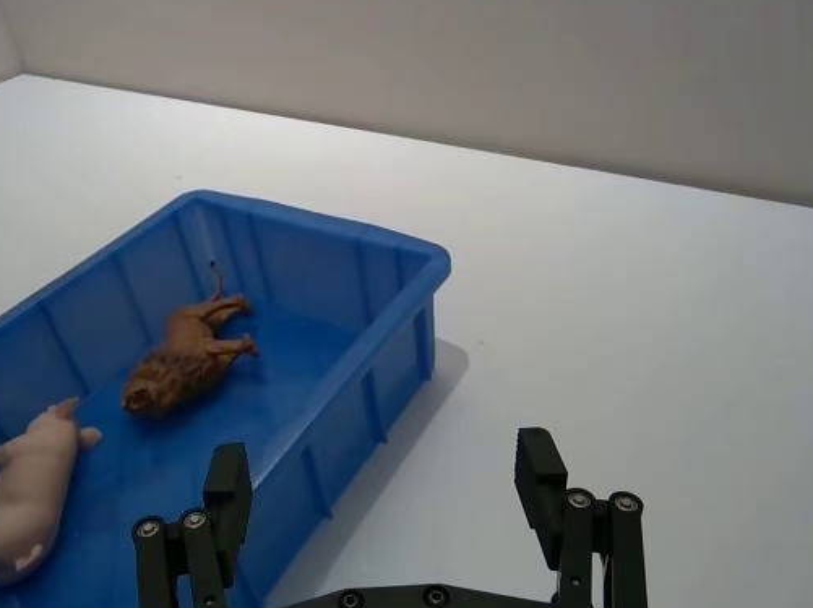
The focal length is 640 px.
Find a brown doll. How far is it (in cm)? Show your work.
Location: (185, 359)
Edges: (166, 332), (213, 384)
Span in pixels = sqrt((213 - 166)**2 + (384 - 332)**2) = 70 px
Real span ~ 3.9 cm
Depth = focal length * real span / span in pixels = 640 * 3.9 / 70 = 35.7 cm
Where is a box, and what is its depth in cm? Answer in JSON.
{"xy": [335, 235], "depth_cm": 33.5}
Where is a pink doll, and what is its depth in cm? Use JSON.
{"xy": [18, 488], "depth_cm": 27.0}
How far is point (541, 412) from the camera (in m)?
0.315
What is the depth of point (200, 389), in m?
0.336
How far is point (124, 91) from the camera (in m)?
0.751
